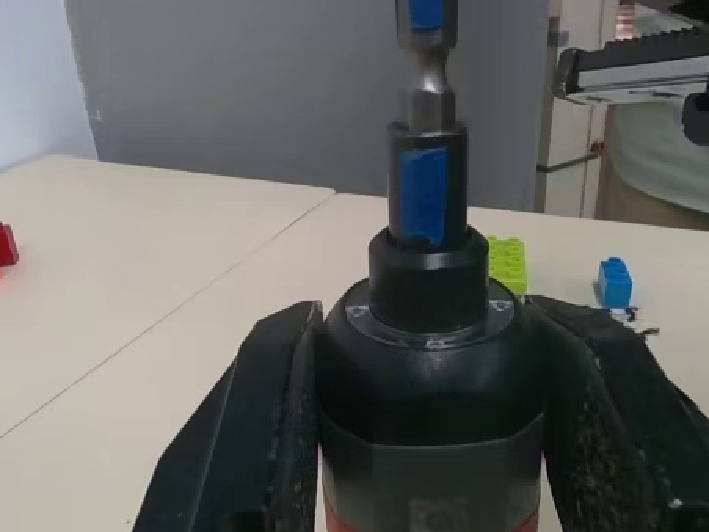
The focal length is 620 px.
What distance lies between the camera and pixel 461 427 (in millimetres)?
76

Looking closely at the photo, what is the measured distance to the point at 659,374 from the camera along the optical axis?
0.07m

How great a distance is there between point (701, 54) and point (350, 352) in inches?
3.27

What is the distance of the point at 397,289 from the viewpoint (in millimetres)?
80

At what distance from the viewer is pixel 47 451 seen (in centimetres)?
28.3

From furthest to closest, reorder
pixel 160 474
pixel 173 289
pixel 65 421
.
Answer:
pixel 173 289
pixel 65 421
pixel 160 474

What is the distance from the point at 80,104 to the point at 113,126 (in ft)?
0.16

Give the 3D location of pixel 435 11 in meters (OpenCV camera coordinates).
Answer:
(0.010, -0.031, 0.074)

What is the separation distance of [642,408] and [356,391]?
34 mm

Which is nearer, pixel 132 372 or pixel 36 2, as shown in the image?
pixel 132 372

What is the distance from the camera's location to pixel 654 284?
39.0 cm

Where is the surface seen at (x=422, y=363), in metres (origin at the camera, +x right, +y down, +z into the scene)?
(0.009, 0.012, 0.077)

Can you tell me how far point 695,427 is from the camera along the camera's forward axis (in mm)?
63

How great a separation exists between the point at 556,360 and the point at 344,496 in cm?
3.5

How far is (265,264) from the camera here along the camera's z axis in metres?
0.45

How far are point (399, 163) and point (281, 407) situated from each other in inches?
1.29

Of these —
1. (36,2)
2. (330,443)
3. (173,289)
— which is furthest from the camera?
(36,2)

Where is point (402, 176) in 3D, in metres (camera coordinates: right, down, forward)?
(0.006, -0.011, 0.078)

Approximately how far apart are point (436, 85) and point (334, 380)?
0.132 feet

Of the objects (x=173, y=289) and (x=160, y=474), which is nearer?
(x=160, y=474)

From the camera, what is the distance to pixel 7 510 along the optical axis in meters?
0.25

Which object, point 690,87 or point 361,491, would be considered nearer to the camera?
point 361,491

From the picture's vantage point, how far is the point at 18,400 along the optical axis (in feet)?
1.04
